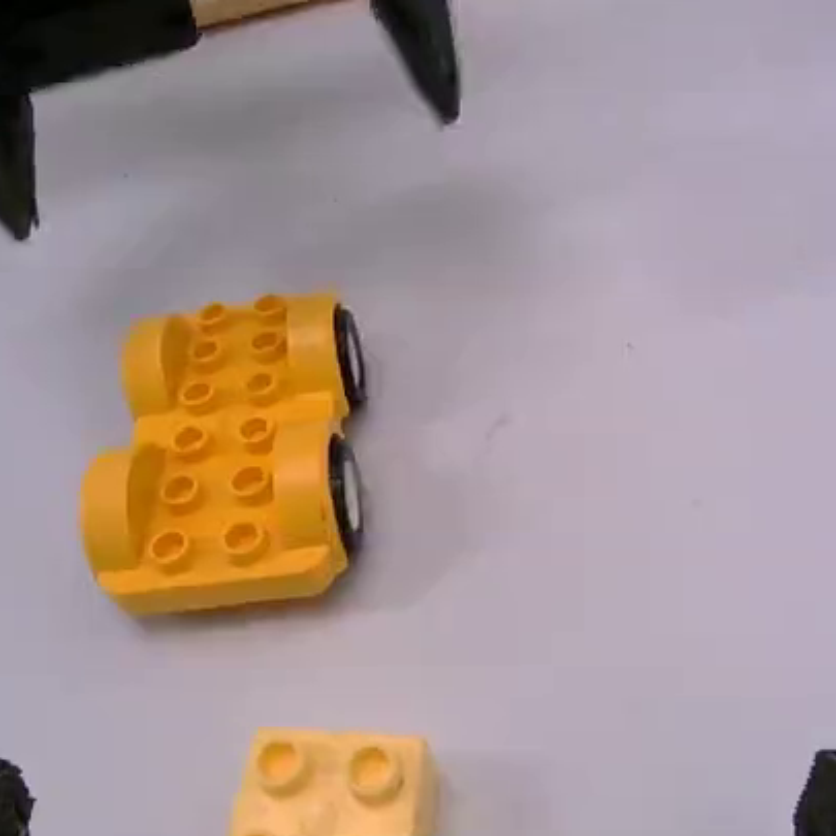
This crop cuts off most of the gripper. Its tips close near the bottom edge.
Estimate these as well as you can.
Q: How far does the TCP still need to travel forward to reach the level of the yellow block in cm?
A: 3.0 cm
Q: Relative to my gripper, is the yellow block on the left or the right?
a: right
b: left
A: b
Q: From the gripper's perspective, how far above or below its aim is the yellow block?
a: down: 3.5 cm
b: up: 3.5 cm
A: a
